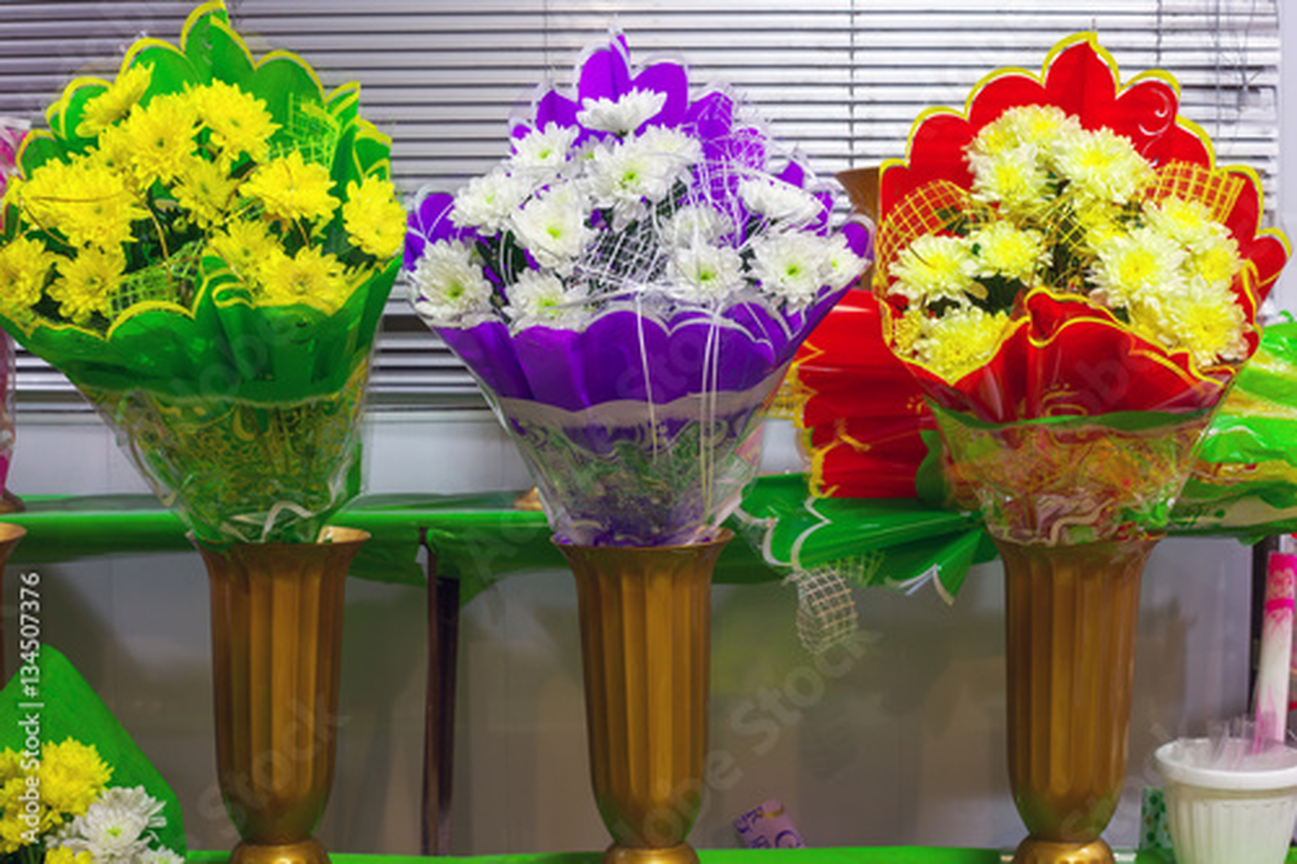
is the white chrysanthemum flower @ (1101,167) behind point (823,447) depth-wise
=> No.
Tell me the distance from the viewpoint to the yellow chrysanthemum flower @ (81,203).
=> Looking through the camera, the yellow chrysanthemum flower @ (81,203) is about 5.1 feet away.
how far away is the brass vase @ (1070,691) from the camera in this shot
=> In this image, the depth of the brass vase @ (1070,691) is roughly 5.5 feet.
Depth reading at the cellophane wrap @ (631,297)?
=> The camera sees the cellophane wrap @ (631,297) at a depth of 5.0 feet.
